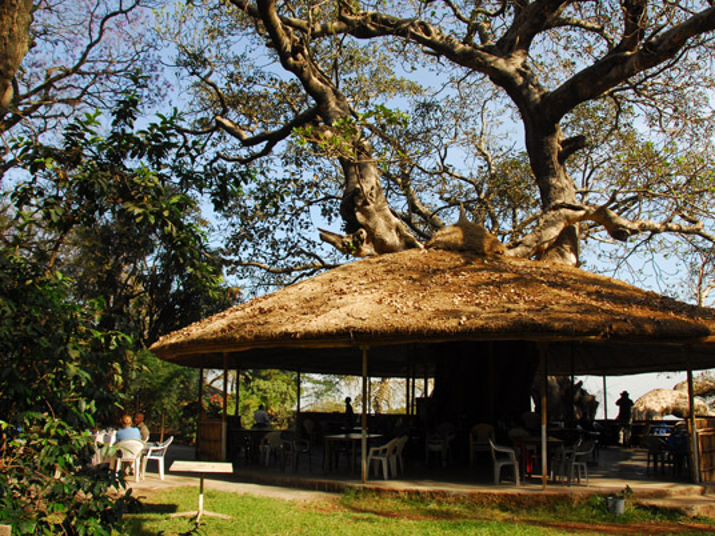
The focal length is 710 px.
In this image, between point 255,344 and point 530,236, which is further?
point 530,236

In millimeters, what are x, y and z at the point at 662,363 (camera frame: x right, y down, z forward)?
(7521, 2353, 17367)

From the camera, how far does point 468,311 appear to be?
10.4 m

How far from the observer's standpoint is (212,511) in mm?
8877

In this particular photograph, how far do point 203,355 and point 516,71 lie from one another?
10.1 metres

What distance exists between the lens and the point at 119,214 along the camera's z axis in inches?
263

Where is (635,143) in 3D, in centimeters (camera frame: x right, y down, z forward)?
(799, -359, 2024)

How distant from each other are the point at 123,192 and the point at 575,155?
17.8 meters

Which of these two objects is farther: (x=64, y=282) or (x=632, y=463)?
(x=632, y=463)

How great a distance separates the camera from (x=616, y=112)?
782 inches

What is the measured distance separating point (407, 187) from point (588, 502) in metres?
11.7

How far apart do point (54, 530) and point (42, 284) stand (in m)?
1.80

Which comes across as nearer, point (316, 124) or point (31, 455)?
point (31, 455)

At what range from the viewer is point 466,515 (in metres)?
8.95

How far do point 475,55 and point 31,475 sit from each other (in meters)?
15.0

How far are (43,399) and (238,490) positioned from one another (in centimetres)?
594

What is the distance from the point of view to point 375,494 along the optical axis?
9.86 m

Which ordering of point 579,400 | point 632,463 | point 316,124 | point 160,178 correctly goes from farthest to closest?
point 579,400 > point 316,124 > point 632,463 > point 160,178

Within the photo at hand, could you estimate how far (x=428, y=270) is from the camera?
13.1 metres

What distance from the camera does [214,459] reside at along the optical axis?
12791 millimetres

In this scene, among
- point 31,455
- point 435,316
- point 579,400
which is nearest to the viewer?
point 31,455

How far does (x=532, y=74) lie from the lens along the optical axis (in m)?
17.6

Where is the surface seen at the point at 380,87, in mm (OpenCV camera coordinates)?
(681, -5263, 20572)
